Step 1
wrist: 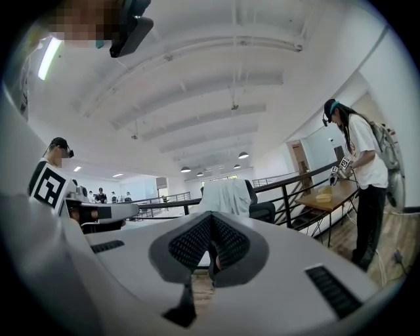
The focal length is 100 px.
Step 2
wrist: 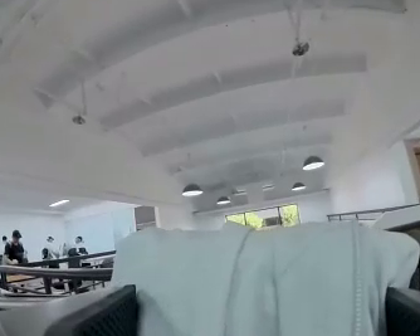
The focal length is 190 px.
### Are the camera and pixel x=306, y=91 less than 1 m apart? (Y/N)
N

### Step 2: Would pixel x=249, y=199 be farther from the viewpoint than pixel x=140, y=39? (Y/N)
Y

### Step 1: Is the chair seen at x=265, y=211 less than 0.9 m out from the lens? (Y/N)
Y

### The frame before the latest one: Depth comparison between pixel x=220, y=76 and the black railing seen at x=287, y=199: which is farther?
pixel x=220, y=76

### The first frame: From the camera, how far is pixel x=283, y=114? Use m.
2.69 m

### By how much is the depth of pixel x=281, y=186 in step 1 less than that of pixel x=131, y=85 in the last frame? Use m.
2.01 m

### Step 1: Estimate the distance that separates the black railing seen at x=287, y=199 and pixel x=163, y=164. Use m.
6.09 m

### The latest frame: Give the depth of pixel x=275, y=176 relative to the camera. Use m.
7.01 m

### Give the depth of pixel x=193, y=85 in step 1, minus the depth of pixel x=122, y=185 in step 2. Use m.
-2.90 m

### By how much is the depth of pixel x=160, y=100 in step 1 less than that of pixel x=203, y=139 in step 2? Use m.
2.64 m

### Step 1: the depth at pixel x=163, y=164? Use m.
5.81 m

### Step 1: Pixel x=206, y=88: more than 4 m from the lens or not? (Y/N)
N

